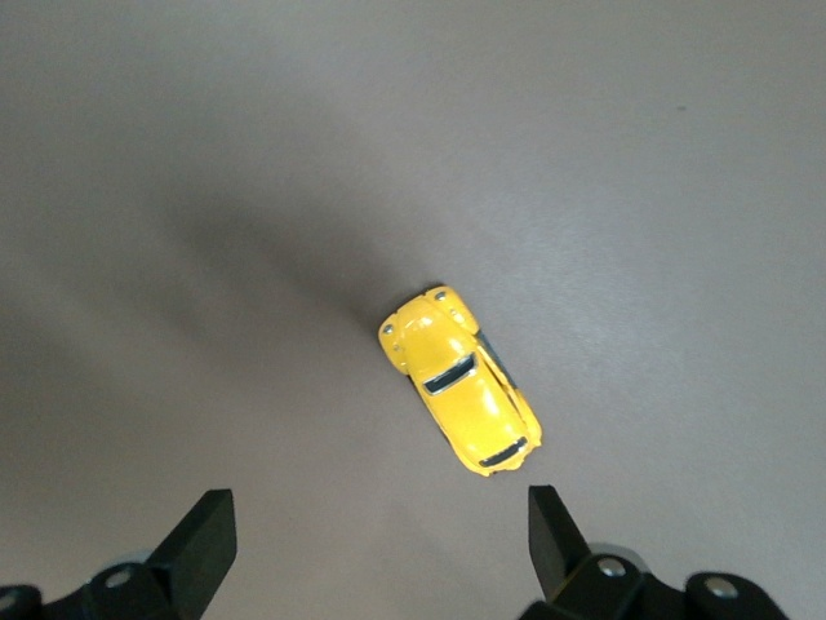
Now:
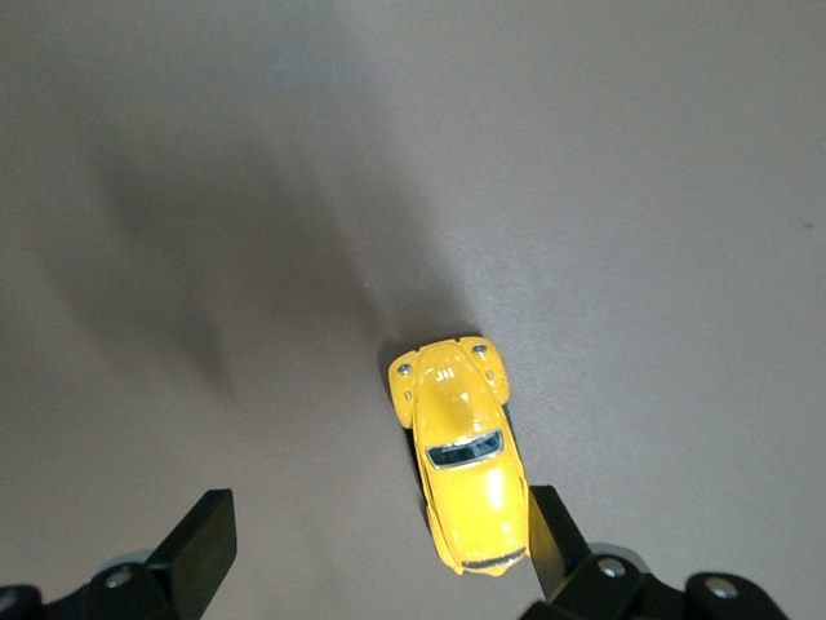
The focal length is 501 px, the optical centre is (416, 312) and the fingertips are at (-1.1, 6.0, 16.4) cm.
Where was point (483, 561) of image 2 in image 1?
[496, 457]
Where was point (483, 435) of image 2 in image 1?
[461, 360]
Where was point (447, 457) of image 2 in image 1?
[439, 385]
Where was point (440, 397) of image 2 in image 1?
[421, 341]
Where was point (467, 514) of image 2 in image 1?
[470, 424]
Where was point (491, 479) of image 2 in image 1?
[479, 391]
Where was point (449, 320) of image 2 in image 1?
[414, 281]
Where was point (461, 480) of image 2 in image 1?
[455, 399]
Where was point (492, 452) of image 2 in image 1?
[471, 369]
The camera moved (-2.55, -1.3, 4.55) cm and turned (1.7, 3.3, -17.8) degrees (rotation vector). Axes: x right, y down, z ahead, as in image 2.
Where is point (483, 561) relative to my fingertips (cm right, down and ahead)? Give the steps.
In image 1: (496, 457)
Lens distortion: small
With the camera's turn undone = (496, 457) rotated by (-1.7, -3.3, 17.8) degrees = (417, 486)
Disparity in y = 486 - 561 = -75 px
Pixels from centre = 486 - 312 = 174 px
Depth = (focal length * move down - pixels from centre * move ahead) / disparity = (501 * (-1.3) - 174 * 4.55) / (-75) = (-651.3 - 791.7) / (-75) = -1443 / (-75) = 19.2 cm
Right of the camera = (x - centre x) * depth / focal length = (483 - 416) * 19.2 / 501 = 2.6 cm
Down from the camera = (y - centre y) * depth / focal length = (561 - 312) * 19.2 / 501 = 9.5 cm
Offset = (right, down, depth) - fingertips = (2.6, 9.5, 19.2) - (-1.1, 6.0, 16.4) = (3.7, 3.5, 2.8) cm
Is that point where the fingertips would close? no
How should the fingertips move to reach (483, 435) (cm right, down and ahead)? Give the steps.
In image 1: (461, 360)
Lens distortion: small
With the camera's turn undone = (461, 360) rotated by (-1.7, -3.3, 17.8) degrees = (413, 382)
Disparity in x = 413 - 483 = -70 px
Pixels from centre = 413 - 416 = -3 px
Depth = (focal length * move right - pixels from centre * move ahead) / disparity = (501 * (-2.55) - (-3) * 4.55) / (-70) = (-1277.55 - (-13.65)) / (-70) = -1263.9 / (-70) = 18.1 cm
Right of the camera = (x - centre x) * depth / focal length = (483 - 416) * 18.1 / 501 = 2.4 cm
Down from the camera = (y - centre y) * depth / focal length = (435 - 312) * 18.1 / 501 = 4.4 cm
Offset = (right, down, depth) - fingertips = (2.4, 4.4, 18.1) - (-1.1, 6.0, 16.4) = (3.5, -1.6, 1.7) cm
Is that point where the fingertips would close? no
